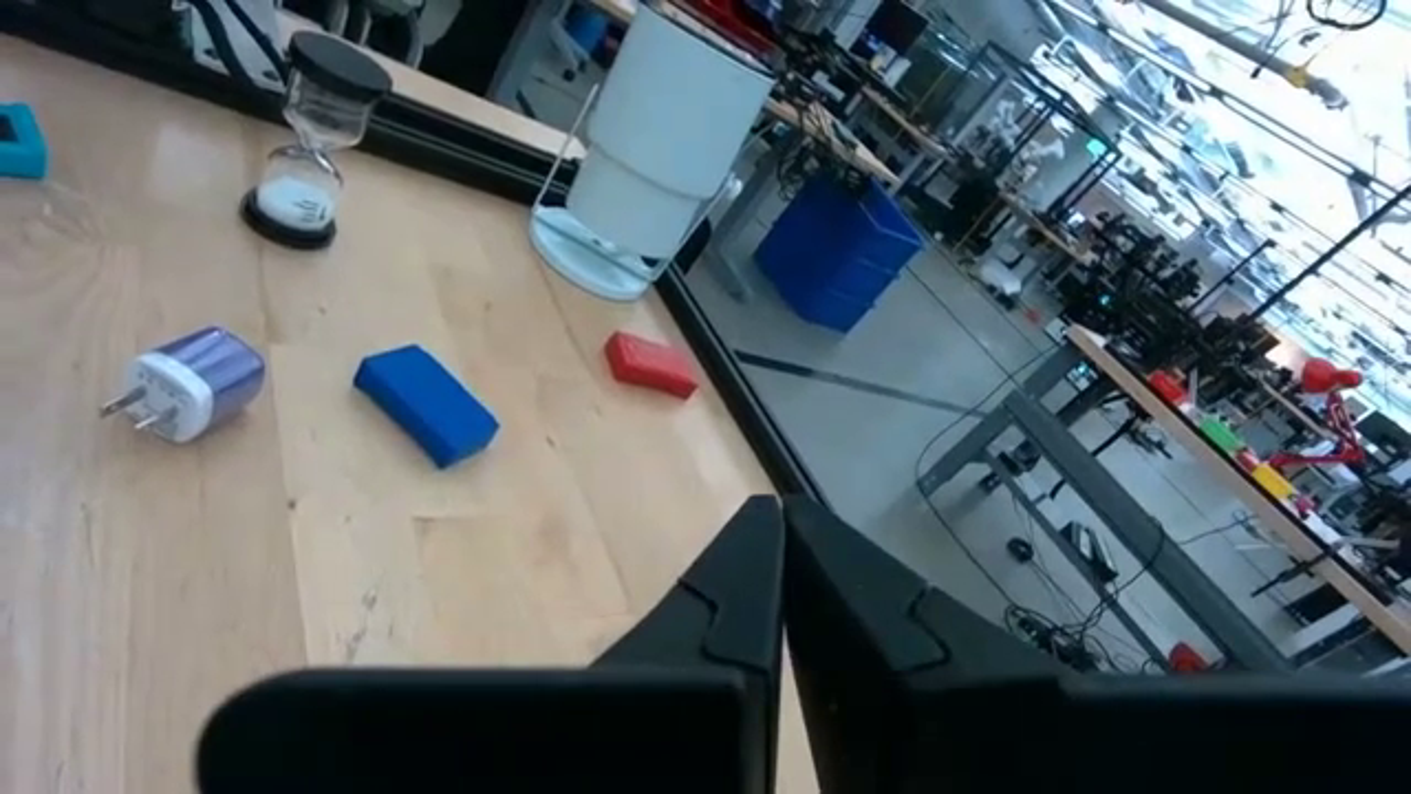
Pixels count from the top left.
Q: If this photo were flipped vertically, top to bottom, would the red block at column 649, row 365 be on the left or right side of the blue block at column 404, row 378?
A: right
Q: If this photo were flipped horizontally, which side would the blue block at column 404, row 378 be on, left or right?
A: right
